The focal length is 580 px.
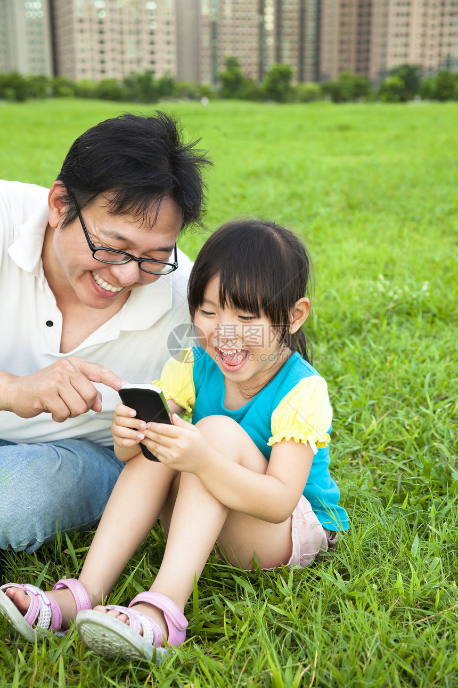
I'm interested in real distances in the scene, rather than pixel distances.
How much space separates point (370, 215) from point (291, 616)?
419cm

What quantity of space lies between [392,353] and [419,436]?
663 mm

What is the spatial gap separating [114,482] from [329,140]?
9.06 meters

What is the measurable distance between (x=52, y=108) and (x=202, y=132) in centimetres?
1123

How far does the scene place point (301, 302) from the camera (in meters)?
1.47

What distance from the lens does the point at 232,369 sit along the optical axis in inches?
56.0

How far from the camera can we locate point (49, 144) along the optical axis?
31.9 feet

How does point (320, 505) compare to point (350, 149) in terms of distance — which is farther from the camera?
point (350, 149)

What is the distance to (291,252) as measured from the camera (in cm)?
145

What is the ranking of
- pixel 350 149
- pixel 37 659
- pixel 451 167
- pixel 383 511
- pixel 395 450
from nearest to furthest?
1. pixel 37 659
2. pixel 383 511
3. pixel 395 450
4. pixel 451 167
5. pixel 350 149

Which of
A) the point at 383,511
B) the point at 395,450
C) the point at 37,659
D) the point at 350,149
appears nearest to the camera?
the point at 37,659

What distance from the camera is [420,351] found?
2.74 metres

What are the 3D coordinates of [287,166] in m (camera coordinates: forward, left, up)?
(7.25, -0.73, 2.23)

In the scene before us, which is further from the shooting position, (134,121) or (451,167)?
(451,167)

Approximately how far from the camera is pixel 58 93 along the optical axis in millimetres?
40000

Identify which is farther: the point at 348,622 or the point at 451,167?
the point at 451,167

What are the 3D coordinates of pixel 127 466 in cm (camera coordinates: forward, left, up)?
(150, 26, -32)

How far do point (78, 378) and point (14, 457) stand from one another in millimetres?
357

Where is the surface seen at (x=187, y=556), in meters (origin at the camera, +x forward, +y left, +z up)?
(1.31, 0.09, -0.48)

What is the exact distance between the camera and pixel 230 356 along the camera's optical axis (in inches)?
55.9

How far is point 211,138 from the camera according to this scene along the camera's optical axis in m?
9.92

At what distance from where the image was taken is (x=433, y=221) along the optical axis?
4.80 metres

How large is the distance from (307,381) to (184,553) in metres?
0.51
